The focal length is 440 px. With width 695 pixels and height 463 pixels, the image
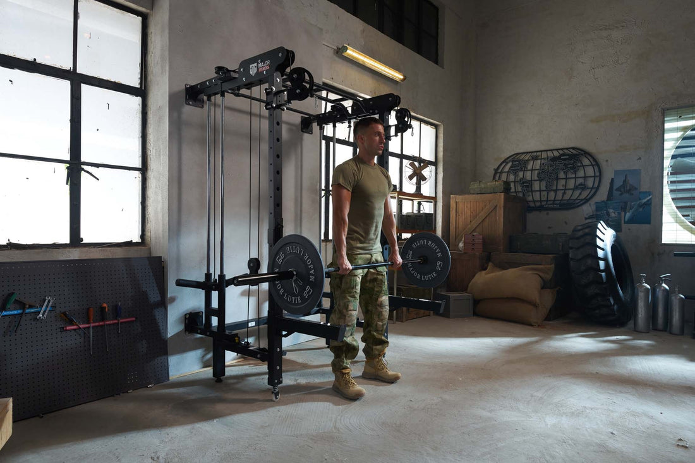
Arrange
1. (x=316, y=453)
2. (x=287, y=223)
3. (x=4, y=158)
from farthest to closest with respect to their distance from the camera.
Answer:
(x=287, y=223)
(x=4, y=158)
(x=316, y=453)

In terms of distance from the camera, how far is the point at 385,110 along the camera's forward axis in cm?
361

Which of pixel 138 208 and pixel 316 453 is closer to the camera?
pixel 316 453

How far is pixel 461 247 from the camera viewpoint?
20.8 feet

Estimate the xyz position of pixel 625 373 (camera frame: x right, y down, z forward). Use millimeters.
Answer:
(2089, 1069, 3328)

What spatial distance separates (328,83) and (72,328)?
11.8ft

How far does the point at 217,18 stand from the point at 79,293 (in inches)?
87.5

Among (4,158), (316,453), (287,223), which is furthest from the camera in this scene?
(287,223)

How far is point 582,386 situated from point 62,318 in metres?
3.39

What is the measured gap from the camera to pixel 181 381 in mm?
3064

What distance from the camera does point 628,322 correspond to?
17.2 feet

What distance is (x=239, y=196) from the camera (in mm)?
3557

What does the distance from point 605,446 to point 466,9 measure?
6.97 meters

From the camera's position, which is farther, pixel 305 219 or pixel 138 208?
pixel 305 219

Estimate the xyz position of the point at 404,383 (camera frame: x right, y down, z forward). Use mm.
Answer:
(392, 1050, 3064)

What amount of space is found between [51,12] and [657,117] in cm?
652

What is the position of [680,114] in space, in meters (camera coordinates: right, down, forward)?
(4.17, -1.47, 5.55)

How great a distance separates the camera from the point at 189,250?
3250 mm

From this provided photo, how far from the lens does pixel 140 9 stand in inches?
127

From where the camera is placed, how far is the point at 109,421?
241 centimetres

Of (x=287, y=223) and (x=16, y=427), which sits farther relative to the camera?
(x=287, y=223)

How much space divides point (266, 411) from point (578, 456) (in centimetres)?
163

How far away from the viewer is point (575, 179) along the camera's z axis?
6254 mm
